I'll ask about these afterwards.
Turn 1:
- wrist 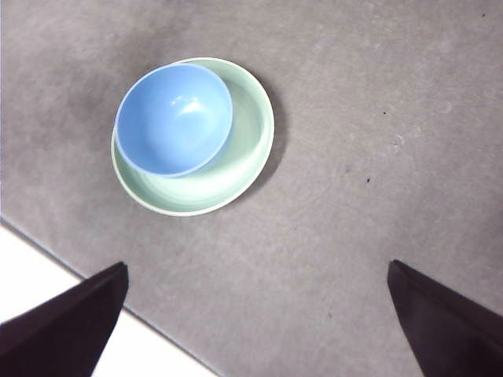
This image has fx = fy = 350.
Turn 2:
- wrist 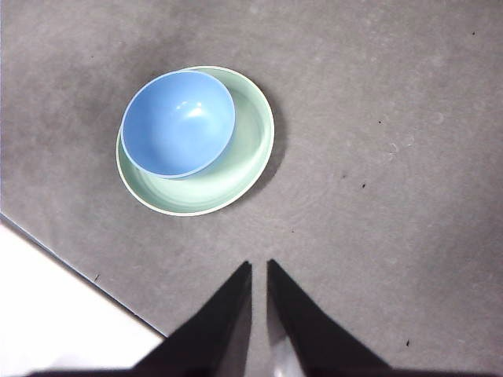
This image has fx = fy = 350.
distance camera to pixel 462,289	35.7 cm
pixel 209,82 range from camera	43.2 cm
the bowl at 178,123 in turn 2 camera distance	46.0 cm
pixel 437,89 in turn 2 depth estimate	42.7 cm
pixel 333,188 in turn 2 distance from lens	41.0 cm
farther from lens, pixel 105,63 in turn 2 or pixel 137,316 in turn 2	pixel 105,63 in turn 2
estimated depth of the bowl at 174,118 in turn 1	44.4 cm
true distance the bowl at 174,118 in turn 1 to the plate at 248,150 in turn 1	10.6 cm
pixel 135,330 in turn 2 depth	39.8 cm
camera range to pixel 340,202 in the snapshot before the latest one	38.8 cm
